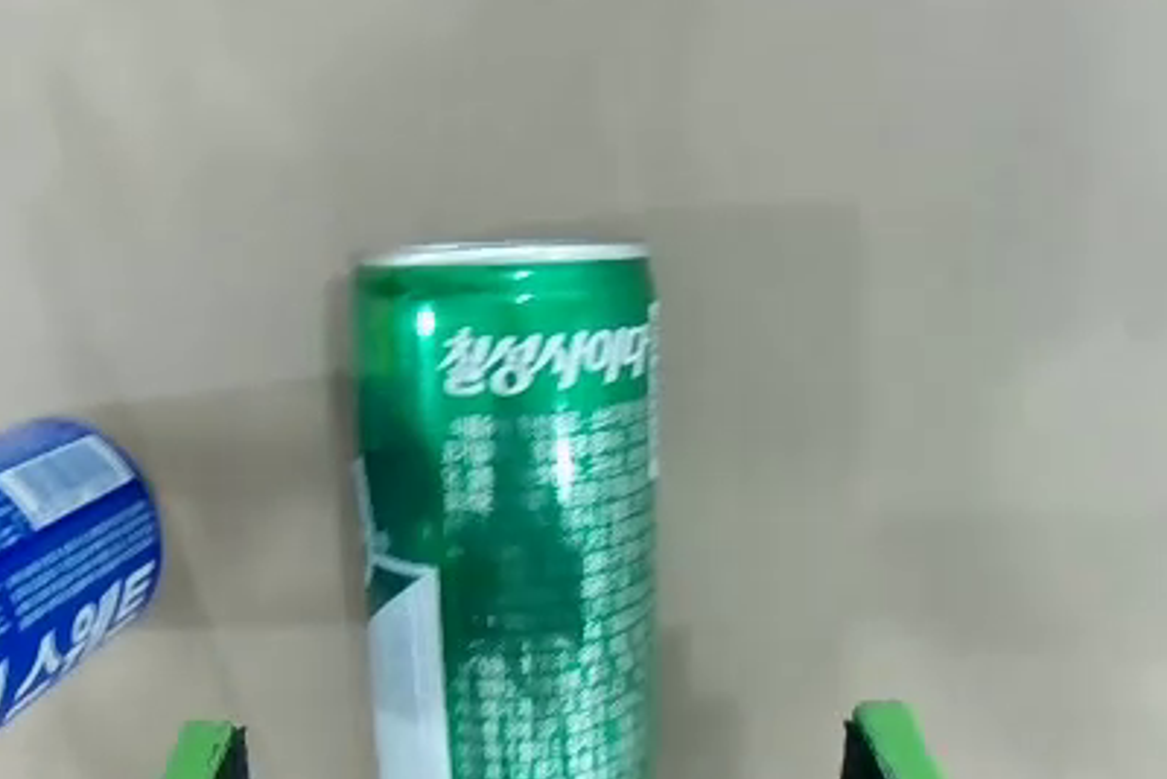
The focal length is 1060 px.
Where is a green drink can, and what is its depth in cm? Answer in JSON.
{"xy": [509, 471], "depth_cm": 16.0}
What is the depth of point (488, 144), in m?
0.196
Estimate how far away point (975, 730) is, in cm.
21.0
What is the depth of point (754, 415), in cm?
20.1
